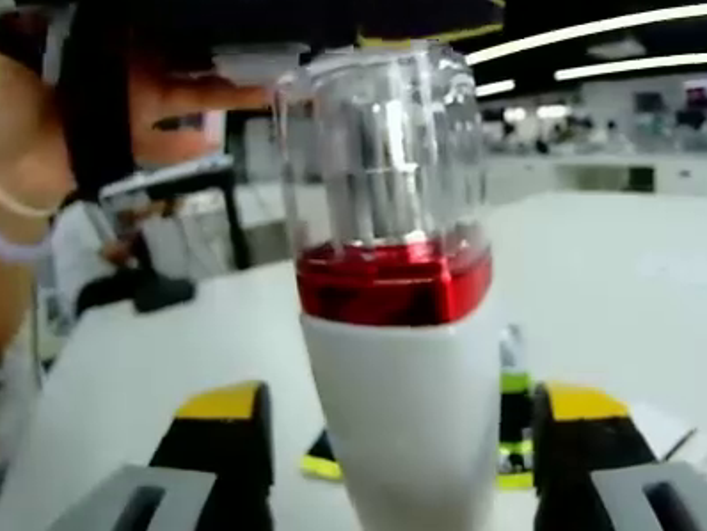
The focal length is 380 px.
Prompt: Please report how much more distance separates the camera from the point at (663, 238) than from the point at (377, 219). Answer in centimetres.
Response: 33.8

Prompt: Tell which is farther away: the point at (368, 199) or the point at (647, 359).
Response: point at (647, 359)

Prompt: What's the distance to the point at (173, 304) from the camera position? Answer in centimetres.
Response: 47.0

Prompt: Which one is closer to the lens, the point at (617, 359) or the point at (532, 492), in this image?
Response: point at (532, 492)

Prompt: What's the length of the vector from the point at (377, 219) to the point at (173, 304)? Answer in centimetres.
Response: 47.9

